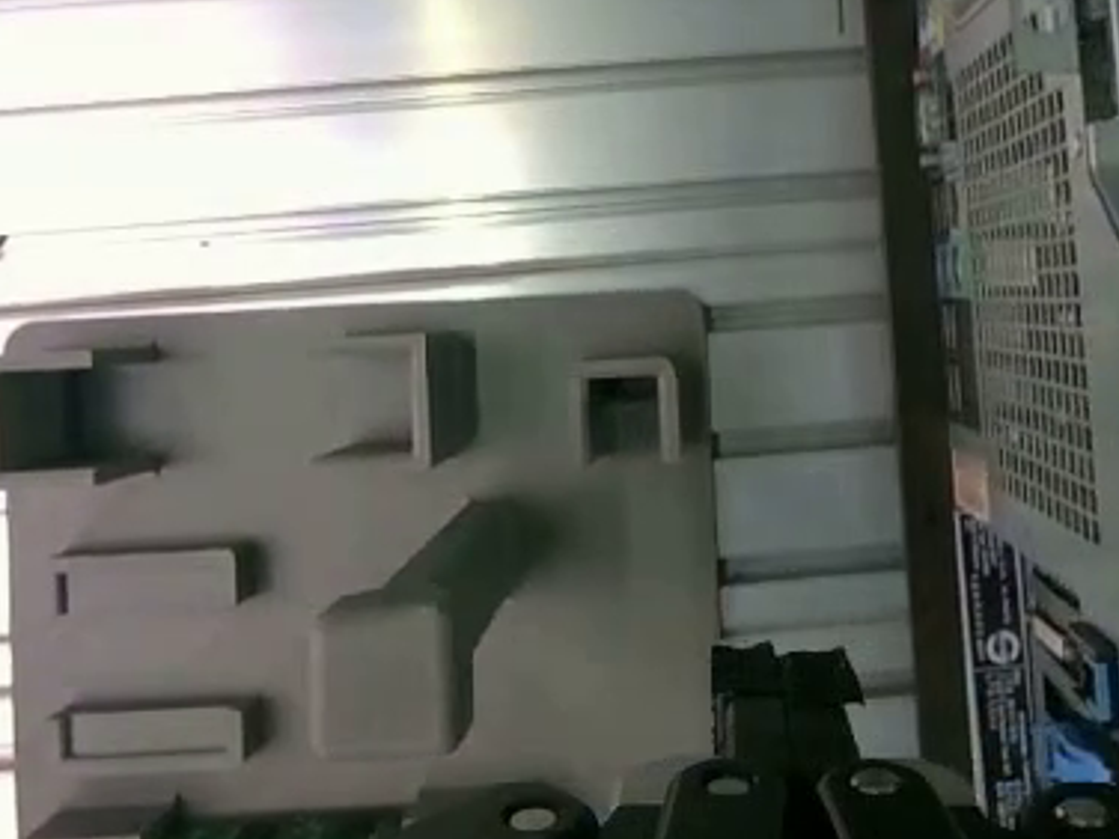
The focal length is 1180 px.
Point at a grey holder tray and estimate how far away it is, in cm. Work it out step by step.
Pixel: (266, 489)
Opposite edges: (13, 640), (717, 592)
Size in pixels = sqrt((717 - 13)^2 + (640 - 592)^2) = 706 px
Real size ≈ 21.6 cm
Distance = focal length * real size / size in pixels = 1180 * 21.6 / 706 = 36.1 cm
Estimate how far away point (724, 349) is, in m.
0.373
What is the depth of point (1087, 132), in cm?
22.3
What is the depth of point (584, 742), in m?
0.362
